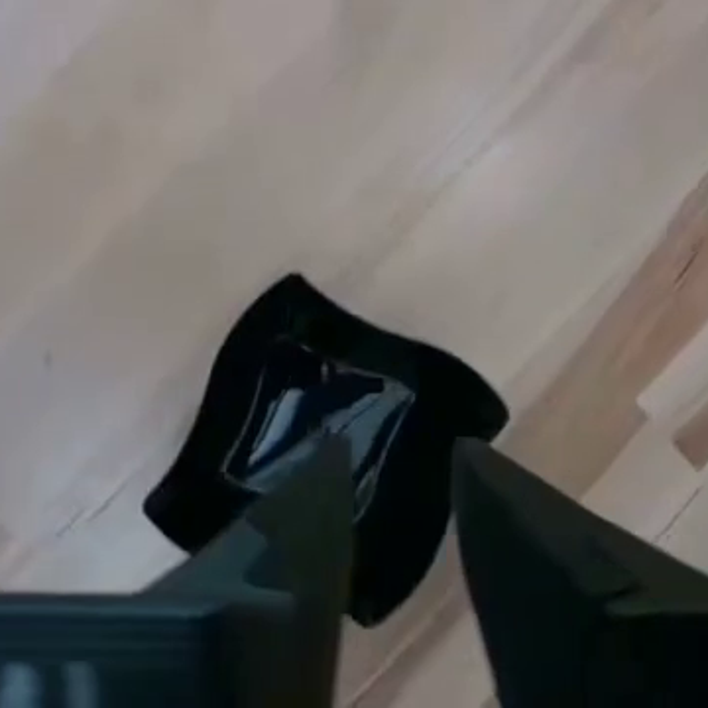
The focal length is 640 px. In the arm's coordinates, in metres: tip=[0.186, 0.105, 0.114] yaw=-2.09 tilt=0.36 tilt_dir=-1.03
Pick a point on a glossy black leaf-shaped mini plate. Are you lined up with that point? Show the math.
Glossy black leaf-shaped mini plate: pixel (319, 376)
Going straight down, the gripper lands at: (340, 412)
Error right in the image ≈ -0.006 m
Error up in the image ≈ 0.010 m
Image right, in the arm's axes = (cos(yaw), sin(yaw)) = (cos(-2.09), sin(-2.09)) = (-0.496, -0.868)
Image up, in the arm's axes = (-sin(yaw), cos(yaw)) = (0.868, -0.496)
Move = error right × image right + error up × image up = -0.006 × (-0.496, -0.868) + 0.010 × (0.868, -0.496) = (0.012, 0.000) m
Target = tip + move = (0.186, 0.105) + (0.012, 0.000) = (0.198, 0.105) m
Distance to move = √(0.012² + 0.000²) = 0.012 m
Lined up (within 0.02 m)? 0.012 < 0.02, so yes
